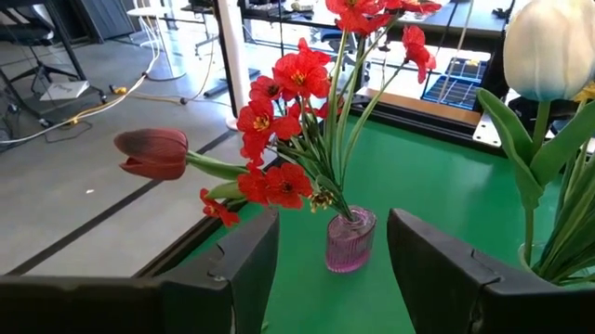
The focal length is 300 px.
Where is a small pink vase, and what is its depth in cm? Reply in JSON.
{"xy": [350, 240], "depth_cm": 35.0}
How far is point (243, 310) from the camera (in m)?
0.07
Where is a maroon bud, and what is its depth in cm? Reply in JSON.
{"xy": [153, 153], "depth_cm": 20.5}
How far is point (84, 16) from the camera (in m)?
3.69
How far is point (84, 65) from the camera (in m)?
3.44
